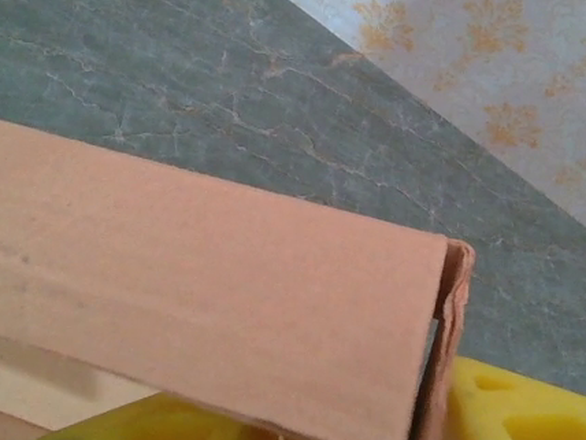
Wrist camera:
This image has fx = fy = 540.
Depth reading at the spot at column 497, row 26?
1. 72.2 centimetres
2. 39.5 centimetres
2.
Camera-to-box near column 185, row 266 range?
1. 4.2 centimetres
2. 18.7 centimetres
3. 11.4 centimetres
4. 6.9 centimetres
4.
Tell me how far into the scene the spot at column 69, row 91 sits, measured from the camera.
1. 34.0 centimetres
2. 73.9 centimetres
1.
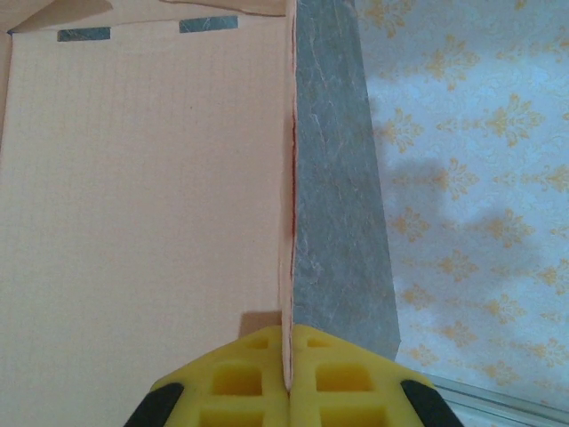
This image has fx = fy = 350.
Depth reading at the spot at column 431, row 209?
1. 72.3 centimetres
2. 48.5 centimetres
2.
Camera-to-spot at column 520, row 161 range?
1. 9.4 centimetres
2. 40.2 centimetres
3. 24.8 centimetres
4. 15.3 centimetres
2.
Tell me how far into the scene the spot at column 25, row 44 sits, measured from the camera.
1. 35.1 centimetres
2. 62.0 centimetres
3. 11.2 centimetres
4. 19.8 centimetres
3.
